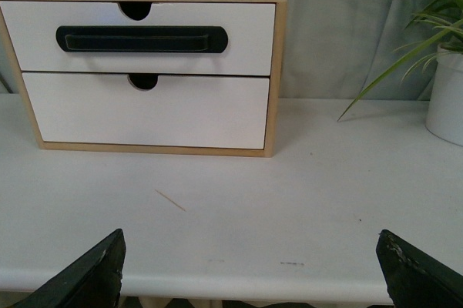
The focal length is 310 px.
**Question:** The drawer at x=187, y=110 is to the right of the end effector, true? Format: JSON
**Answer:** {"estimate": false}

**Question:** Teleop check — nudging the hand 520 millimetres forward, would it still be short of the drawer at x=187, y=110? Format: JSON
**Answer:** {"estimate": false}

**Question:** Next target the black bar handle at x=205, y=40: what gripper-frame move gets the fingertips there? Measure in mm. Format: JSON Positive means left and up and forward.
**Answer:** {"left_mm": 25, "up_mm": 23, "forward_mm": 285}

